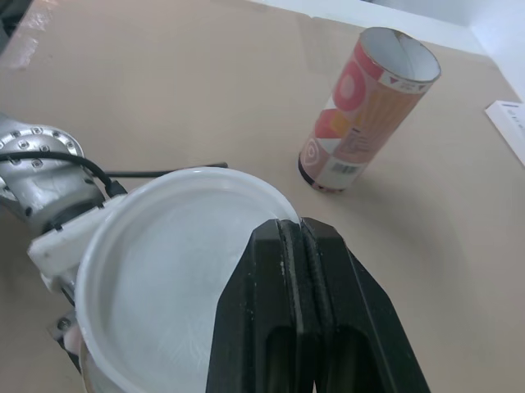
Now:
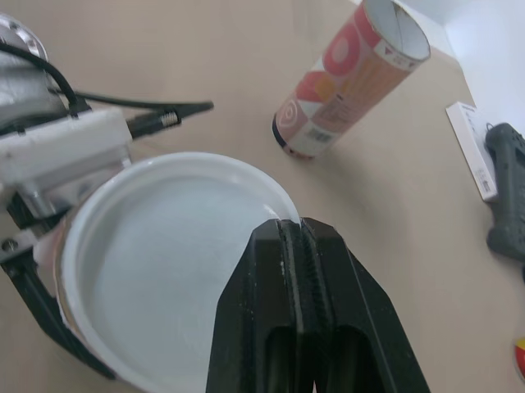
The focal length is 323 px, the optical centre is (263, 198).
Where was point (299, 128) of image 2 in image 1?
[323, 165]
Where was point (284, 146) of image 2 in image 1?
[312, 184]
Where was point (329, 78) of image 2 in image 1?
[342, 114]
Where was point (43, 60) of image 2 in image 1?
[80, 157]
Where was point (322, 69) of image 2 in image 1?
[334, 106]
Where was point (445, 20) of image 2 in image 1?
[468, 21]
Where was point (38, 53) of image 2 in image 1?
[75, 152]
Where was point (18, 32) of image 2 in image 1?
[59, 137]
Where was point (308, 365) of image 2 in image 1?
on the gripper
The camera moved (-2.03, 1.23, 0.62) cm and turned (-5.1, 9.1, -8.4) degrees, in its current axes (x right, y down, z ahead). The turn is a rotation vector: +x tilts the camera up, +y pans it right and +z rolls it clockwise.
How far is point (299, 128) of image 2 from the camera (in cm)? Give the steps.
In image 1: (323, 165)
Lens distortion: small
With the camera's turn undone = (323, 165) rotated by (5.1, -9.1, 8.4) degrees = (278, 142)
Shift in x = 278 − 299 = -21 px
Pixels from centre = 278 − 263 = 15 px
Depth = (focal length × move right − pixels from centre × move ahead) / shift = (323 × (-2.03) − 15 × 0.62) / (-21) = (-655.69 − 9.3) / (-21) = -664.99 / (-21) = 31.7 cm
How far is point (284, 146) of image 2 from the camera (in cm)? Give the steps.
In image 1: (312, 184)
Lens distortion: small
With the camera's turn undone = (312, 184) rotated by (5.1, -9.1, 8.4) degrees = (264, 159)
Shift in x = 264 − 284 = -20 px
Pixels from centre = 264 − 263 = 1 px
Depth = (focal length × move right − pixels from centre × move ahead) / shift = (323 × (-2.03) − 1 × 0.62) / (-20) = (-655.69 − 0.62) / (-20) = -656.31 / (-20) = 32.8 cm
